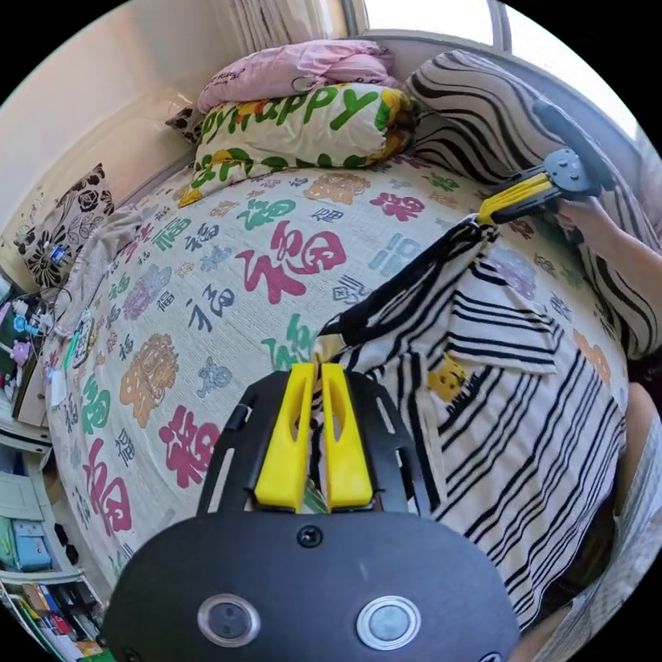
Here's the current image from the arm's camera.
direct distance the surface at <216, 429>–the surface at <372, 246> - 0.491 metres
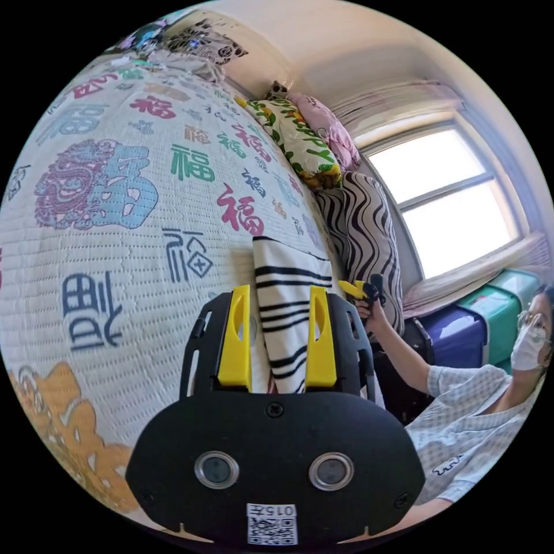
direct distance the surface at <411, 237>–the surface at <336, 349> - 1.679 metres
